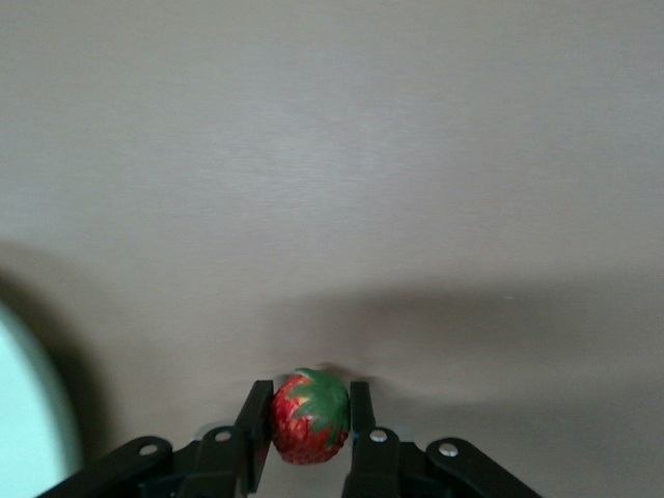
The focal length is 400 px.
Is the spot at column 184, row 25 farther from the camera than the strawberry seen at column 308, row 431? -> yes
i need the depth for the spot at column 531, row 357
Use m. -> 0.157 m
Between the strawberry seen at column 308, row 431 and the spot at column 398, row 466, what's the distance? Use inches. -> 1.4 in
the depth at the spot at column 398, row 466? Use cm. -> 10.4 cm
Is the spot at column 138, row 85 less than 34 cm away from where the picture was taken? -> yes
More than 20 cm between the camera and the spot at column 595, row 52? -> no
